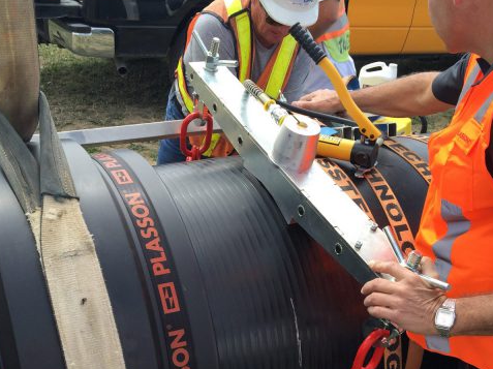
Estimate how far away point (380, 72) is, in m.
3.085
